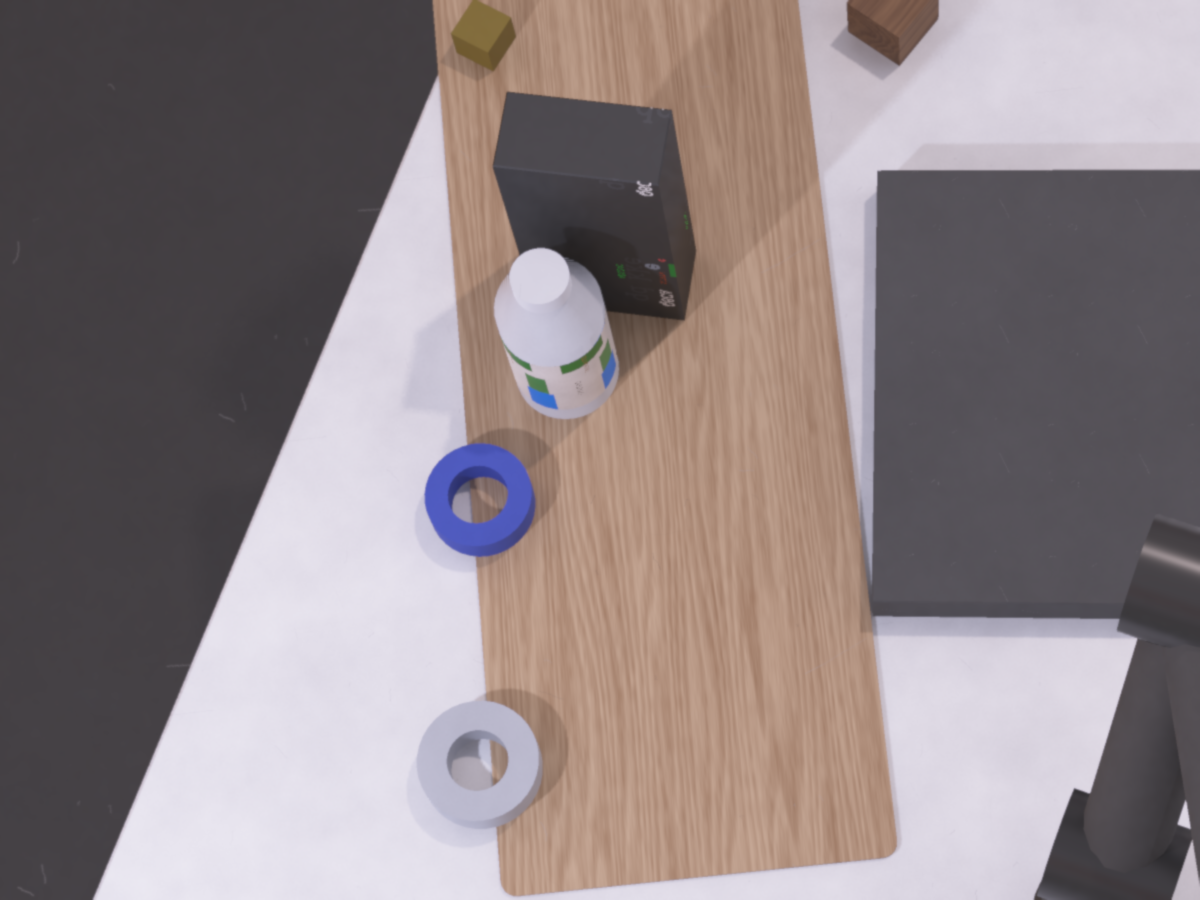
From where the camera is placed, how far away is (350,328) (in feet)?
5.93

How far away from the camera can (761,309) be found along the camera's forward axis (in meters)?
1.78

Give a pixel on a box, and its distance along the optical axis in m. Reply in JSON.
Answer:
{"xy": [600, 196], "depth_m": 1.640}

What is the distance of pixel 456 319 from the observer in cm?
180.2

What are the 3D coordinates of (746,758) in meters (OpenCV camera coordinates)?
(0.075, 0.159, 1.705)

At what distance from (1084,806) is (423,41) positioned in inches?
52.01

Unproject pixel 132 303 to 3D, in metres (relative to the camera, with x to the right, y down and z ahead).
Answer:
(-0.370, -0.116, 2.620)

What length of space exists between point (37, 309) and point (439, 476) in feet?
3.13

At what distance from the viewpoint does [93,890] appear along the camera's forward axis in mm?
2467

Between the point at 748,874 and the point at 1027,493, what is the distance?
243 millimetres

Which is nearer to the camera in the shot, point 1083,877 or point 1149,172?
point 1083,877

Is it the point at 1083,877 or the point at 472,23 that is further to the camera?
the point at 472,23

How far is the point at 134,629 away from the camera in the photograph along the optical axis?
2.53m

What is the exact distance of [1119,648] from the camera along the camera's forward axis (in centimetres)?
170.8

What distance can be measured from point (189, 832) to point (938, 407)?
1.471 ft

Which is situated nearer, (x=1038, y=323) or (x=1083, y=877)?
(x=1083, y=877)

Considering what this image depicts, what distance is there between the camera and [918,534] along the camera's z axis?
1709 millimetres

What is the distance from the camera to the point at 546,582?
1746 mm
